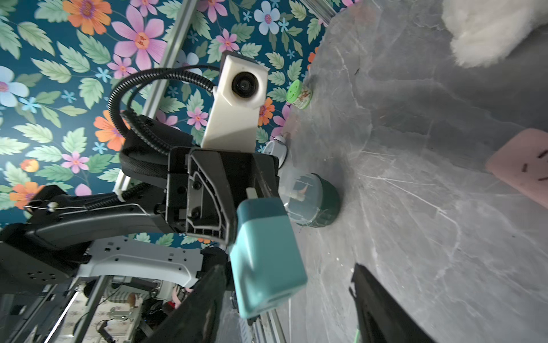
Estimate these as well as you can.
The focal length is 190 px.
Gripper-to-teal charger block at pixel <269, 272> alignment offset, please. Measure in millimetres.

left 7, up 9

